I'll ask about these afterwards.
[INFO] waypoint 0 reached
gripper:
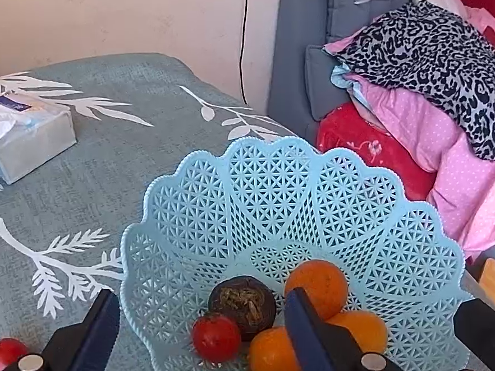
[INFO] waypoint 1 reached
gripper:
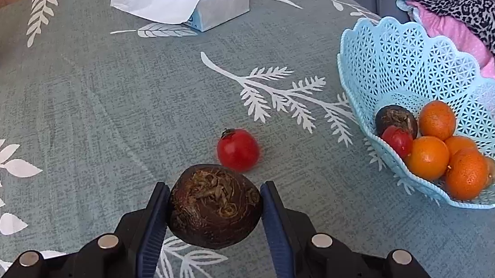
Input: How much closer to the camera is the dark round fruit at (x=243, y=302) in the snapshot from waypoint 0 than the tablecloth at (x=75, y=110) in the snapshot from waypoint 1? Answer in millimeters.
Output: 44 millimeters
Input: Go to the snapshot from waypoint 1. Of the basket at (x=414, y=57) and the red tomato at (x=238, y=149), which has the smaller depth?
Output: the red tomato
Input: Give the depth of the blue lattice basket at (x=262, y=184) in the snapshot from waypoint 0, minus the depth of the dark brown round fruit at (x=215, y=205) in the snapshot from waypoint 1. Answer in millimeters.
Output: 159 millimeters
